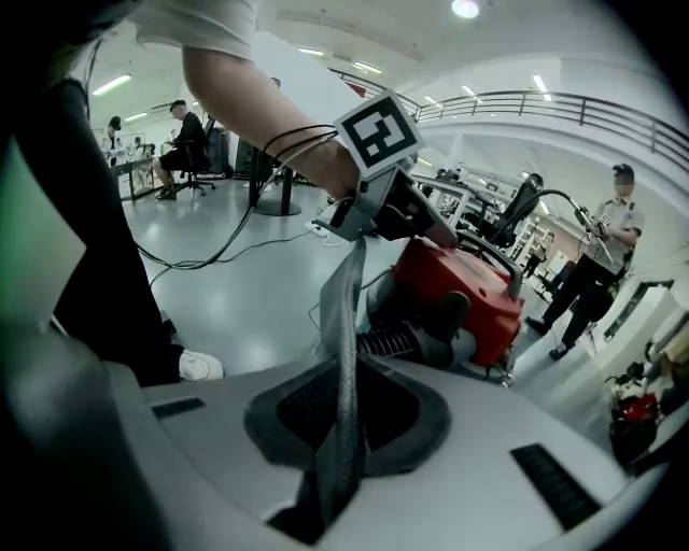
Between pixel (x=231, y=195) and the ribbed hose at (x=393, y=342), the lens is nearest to the ribbed hose at (x=393, y=342).
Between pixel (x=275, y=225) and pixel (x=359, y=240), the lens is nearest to pixel (x=359, y=240).
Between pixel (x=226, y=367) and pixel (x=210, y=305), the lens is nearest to pixel (x=226, y=367).
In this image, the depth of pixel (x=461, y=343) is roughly 14 centimetres.
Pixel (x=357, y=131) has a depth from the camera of 12 centimetres.
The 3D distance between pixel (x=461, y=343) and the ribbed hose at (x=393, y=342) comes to 8 centimetres.
